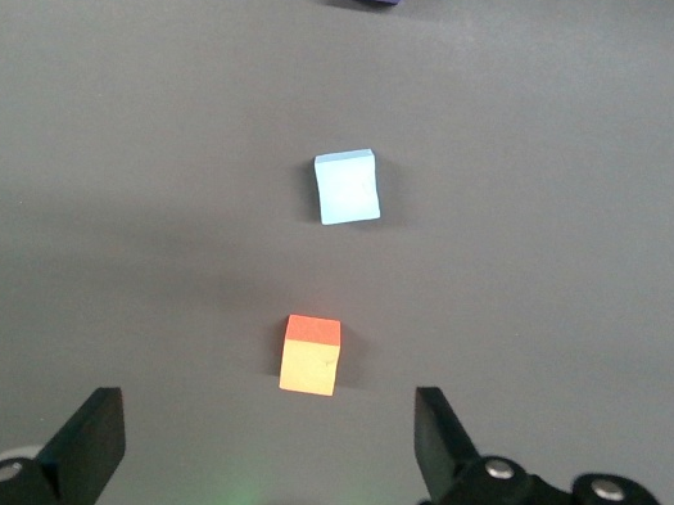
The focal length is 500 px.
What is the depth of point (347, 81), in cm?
51.7
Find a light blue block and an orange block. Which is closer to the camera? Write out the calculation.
Light blue block: pixel (347, 183), depth ≈ 48.4 cm
Orange block: pixel (312, 337), depth ≈ 54.3 cm
Comparison: 48.4 < 54.3
Closer: light blue block
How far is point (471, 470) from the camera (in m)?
0.105
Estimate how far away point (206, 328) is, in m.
0.602
